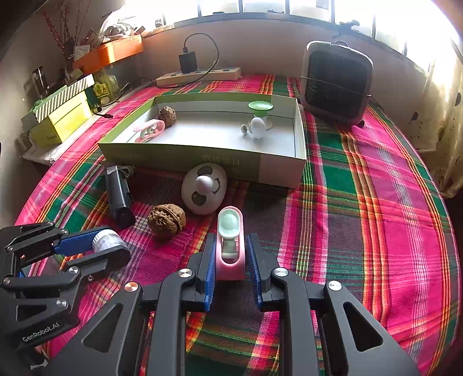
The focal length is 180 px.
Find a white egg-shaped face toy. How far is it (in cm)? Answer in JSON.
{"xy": [205, 184], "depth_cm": 13.9}
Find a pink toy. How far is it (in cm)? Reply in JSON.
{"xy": [230, 264], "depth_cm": 10.4}
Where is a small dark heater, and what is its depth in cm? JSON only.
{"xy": [336, 73], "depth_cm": 18.5}
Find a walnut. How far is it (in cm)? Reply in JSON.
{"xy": [166, 219], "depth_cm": 12.2}
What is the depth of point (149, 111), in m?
0.265
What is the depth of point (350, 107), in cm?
20.7
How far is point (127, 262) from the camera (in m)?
0.116
